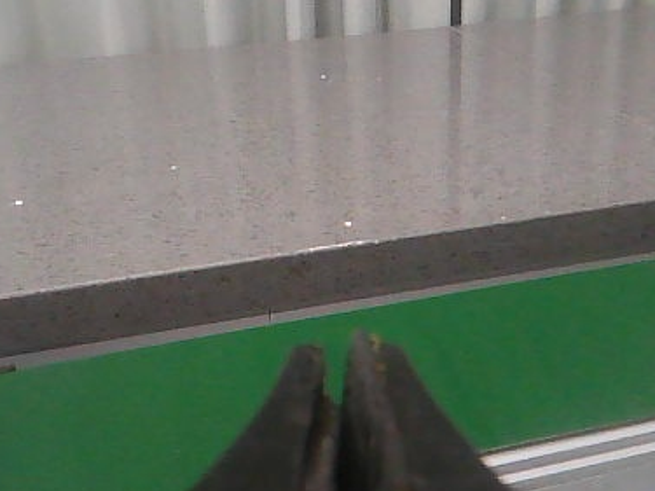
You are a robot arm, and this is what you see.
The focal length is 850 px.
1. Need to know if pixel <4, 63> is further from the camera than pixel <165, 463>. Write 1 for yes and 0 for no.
1
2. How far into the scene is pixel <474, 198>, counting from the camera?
64.0 cm.
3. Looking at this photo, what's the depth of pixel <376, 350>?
11.6 cm.
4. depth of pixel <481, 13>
125.8 cm.
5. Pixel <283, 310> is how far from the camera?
58.5 cm.
